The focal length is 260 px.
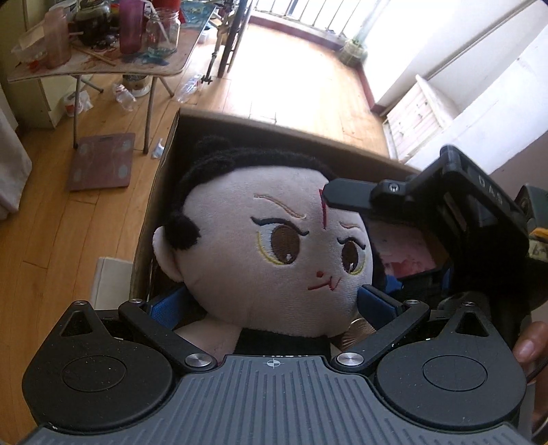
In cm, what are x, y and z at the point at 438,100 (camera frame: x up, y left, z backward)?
(68.8, -87.3, -104.8)

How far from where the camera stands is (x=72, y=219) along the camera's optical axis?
2.154ft

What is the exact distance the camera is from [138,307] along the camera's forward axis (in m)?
0.09

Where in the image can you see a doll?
(274, 246)

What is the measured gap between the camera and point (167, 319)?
0.11 m

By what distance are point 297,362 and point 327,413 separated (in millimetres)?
20

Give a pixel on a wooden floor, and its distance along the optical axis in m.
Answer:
(51, 240), 0.604 m

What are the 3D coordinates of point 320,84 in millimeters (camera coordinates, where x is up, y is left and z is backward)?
(888, -282, -1387)

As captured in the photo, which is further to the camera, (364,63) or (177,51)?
(364,63)

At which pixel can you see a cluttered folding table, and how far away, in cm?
(103, 65), 39.6 cm

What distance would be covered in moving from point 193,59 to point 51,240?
1113mm

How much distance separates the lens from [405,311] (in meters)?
0.09

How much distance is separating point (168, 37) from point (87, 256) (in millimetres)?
645

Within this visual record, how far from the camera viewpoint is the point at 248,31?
1.44m

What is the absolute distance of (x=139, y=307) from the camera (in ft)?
0.29

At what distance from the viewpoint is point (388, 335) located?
74mm

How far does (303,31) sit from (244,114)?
1165 mm

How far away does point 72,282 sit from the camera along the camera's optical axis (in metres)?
0.59

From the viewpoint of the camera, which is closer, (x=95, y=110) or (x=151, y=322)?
(x=151, y=322)

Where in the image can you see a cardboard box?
(154,219)

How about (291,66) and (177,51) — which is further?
(291,66)

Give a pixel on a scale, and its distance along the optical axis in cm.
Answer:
(103, 161), 76.6 cm
